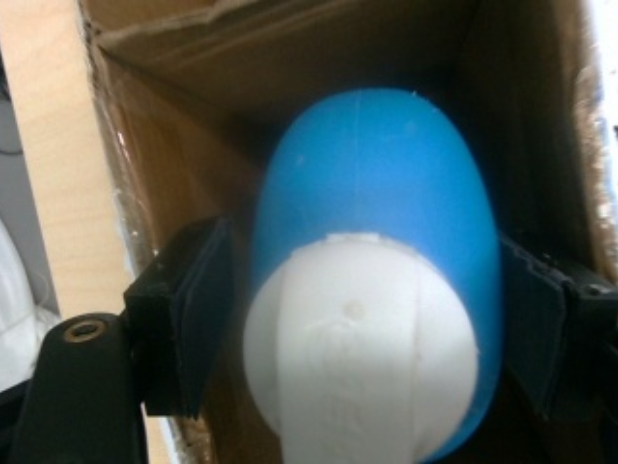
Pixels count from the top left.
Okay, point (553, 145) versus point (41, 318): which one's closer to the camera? point (553, 145)
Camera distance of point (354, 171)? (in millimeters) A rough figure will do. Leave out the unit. 80
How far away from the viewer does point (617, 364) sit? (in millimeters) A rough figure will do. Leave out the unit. 69
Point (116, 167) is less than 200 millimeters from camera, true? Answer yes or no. Yes.
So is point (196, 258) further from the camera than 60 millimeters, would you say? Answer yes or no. Yes.
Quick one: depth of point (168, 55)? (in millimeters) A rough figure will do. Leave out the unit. 99
